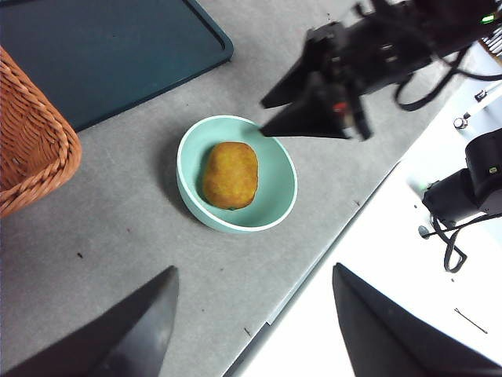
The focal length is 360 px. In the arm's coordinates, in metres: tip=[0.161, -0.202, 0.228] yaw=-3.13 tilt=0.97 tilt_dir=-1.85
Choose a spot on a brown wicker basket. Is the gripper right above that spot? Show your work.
Brown wicker basket: at (41, 149)
Spot straight below the gripper: (159, 353)
Offset right in the image ≈ -0.116 m
Offset up in the image ≈ 0.130 m
Image right, in the arm's axes = (cos(yaw), sin(yaw)) = (cos(-3.13), sin(-3.13)) = (-1.000, -0.012)
Image up, in the arm's axes = (-sin(yaw), cos(yaw)) = (0.012, -1.000)
Move = offset right · image right + offset up · image up = -0.116 · (-1.000, -0.012) + 0.130 · (0.012, -1.000) = (0.118, -0.129) m
Goal = tip + move = (0.161, -0.202) + (0.118, -0.129) = (0.279, -0.331) m
Distance to move = √(0.118² + (-0.129)²) = 0.175 m
Lined up (within 0.02 m)? 0.175 ≥ 0.02, so no
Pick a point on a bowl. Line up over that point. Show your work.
Bowl: at (272, 204)
Spot straight below the gripper: (159, 353)
Offset right in the image ≈ 0.087 m
Offset up in the image ≈ 0.135 m
Image right, in the arm's axes = (cos(yaw), sin(yaw)) = (cos(-3.13), sin(-3.13)) = (-1.000, -0.012)
Image up, in the arm's axes = (-sin(yaw), cos(yaw)) = (0.012, -1.000)
Move = offset right · image right + offset up · image up = 0.087 · (-1.000, -0.012) + 0.135 · (0.012, -1.000) = (-0.085, -0.136) m
Goal = tip + move = (0.161, -0.202) + (-0.085, -0.136) = (0.076, -0.338) m
Distance to move = √((-0.085)² + (-0.136)²) = 0.160 m
Lined up before the move (within 0.02 m)? 0.160 ≥ 0.02, so no
